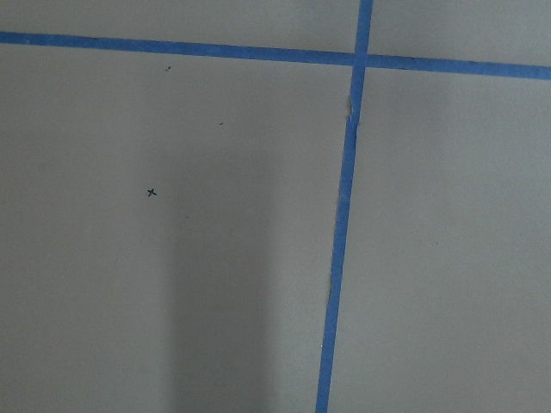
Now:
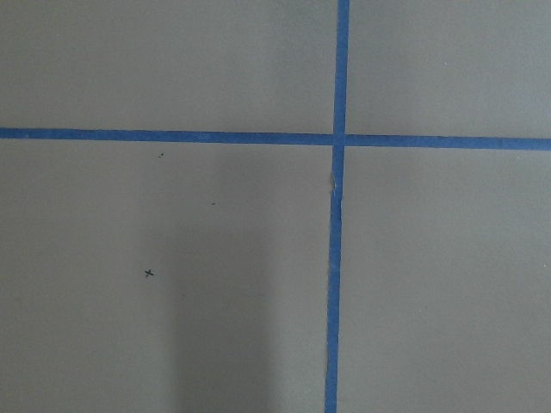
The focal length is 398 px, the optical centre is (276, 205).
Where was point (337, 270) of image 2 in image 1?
[347, 200]
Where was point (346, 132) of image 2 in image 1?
[369, 51]
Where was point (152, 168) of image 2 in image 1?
[159, 82]
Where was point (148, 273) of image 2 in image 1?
[151, 192]
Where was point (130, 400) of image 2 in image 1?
[131, 317]
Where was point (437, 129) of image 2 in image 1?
[469, 53]
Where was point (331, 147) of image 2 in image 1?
[350, 68]
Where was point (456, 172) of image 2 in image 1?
[484, 102]
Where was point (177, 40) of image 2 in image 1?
out of view
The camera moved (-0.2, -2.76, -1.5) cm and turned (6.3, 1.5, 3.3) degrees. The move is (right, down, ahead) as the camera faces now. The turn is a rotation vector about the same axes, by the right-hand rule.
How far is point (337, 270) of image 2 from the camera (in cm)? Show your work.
Match in image 1: (347, 200)
Lens distortion: small
Without the rotation = (347, 200) rotated by (-6.3, -1.5, -3.3) degrees = (337, 240)
Disparity in y = 240 - 270 = -30 px
Pixels from centre = 240 - 205 = 35 px
Depth = (focal length * move down - pixels from centre * move ahead) / disparity = (398 * (-2.76) - 35 * (-1.5)) / (-30) = (-1098.48 - (-52.5)) / (-30) = -1045.98 / (-30) = 34.9 cm
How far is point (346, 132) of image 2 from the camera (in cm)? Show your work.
Match in image 1: (369, 51)
Lens distortion: small
Without the rotation = (369, 51) rotated by (-6.3, -1.5, -3.3) degrees = (348, 96)
Disparity in y = 96 - 132 = -36 px
Pixels from centre = 96 - 205 = -109 px
Depth = (focal length * move down - pixels from centre * move ahead) / disparity = (398 * (-2.76) - (-109) * (-1.5)) / (-36) = (-1098.48 - 163.5) / (-36) = -1261.98 / (-36) = 35.1 cm
